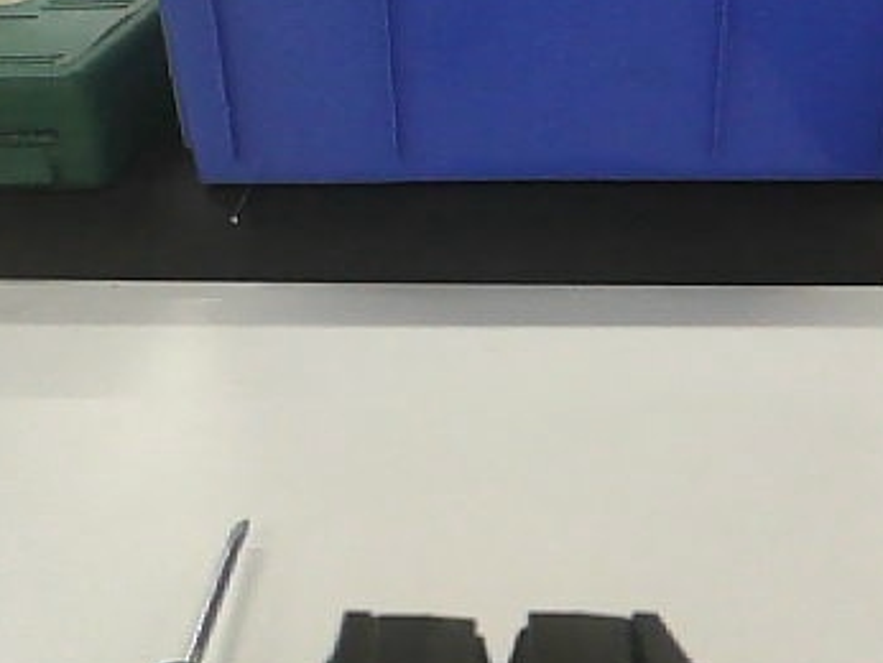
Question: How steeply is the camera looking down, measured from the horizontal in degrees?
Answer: 24°

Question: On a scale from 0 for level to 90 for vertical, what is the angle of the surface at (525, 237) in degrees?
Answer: 35°

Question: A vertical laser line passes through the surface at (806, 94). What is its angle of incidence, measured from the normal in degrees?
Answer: 87°

